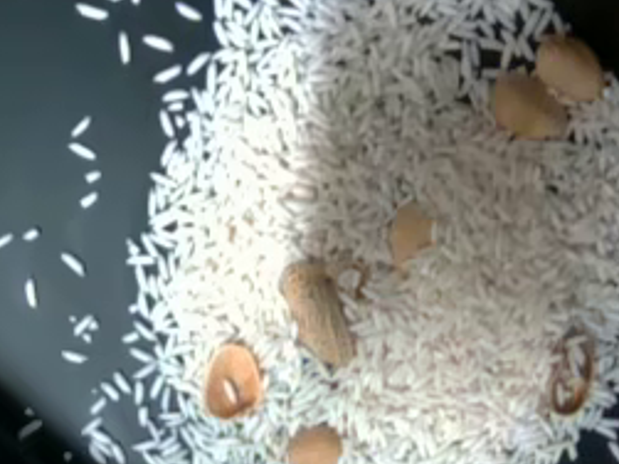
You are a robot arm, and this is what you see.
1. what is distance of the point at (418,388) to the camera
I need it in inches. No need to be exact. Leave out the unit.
8
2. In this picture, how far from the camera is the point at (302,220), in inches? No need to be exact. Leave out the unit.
8
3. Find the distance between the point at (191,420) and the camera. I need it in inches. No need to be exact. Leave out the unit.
8
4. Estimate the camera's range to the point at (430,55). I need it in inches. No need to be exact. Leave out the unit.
7
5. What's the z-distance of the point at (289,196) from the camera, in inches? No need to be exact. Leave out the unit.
8
